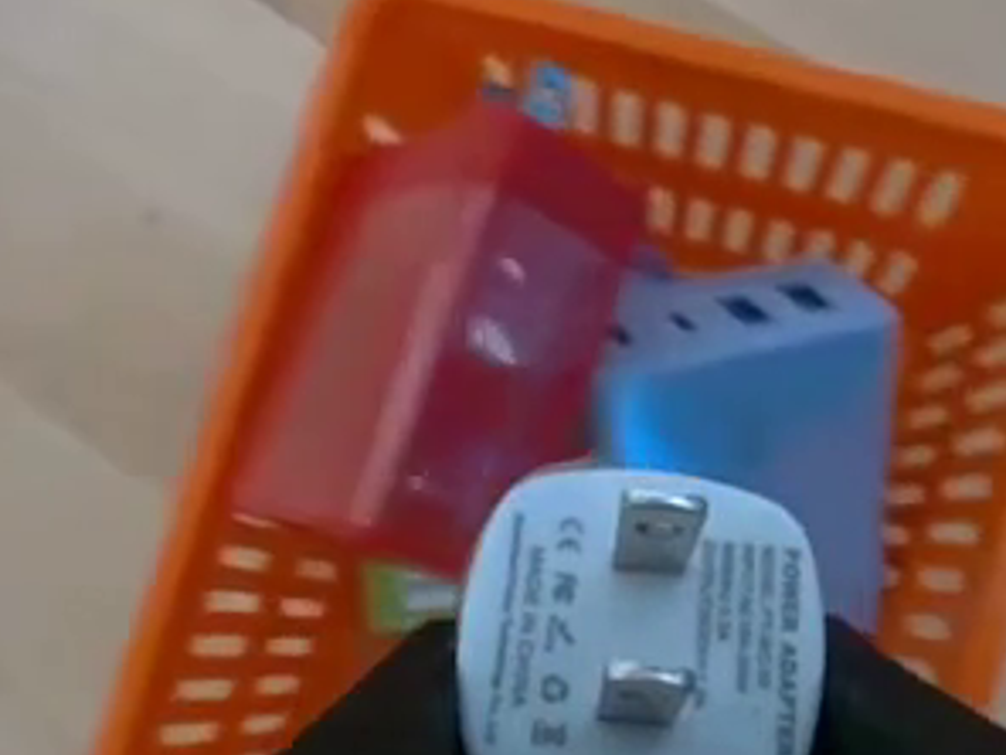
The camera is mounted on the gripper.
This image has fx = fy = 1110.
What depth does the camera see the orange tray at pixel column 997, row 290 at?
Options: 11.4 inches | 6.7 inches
6.7 inches
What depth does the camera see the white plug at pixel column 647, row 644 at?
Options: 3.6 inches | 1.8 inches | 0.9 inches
3.6 inches
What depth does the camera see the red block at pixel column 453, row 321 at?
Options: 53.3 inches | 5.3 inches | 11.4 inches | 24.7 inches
5.3 inches
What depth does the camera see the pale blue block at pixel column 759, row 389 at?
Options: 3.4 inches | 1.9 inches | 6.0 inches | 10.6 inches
6.0 inches
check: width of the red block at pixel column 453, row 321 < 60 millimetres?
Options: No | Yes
Yes
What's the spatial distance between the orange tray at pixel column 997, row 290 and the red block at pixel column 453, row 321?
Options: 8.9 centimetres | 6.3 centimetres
8.9 centimetres
